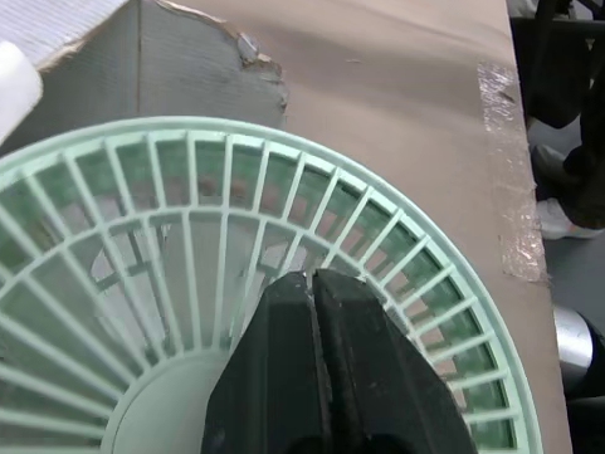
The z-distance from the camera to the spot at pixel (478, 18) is 42 centimeters.
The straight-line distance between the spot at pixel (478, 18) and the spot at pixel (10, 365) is 43 centimeters.
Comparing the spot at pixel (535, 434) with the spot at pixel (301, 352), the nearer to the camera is the spot at pixel (301, 352).
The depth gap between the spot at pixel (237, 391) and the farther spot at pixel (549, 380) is 15 centimeters.
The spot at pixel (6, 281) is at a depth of 9 centimeters.
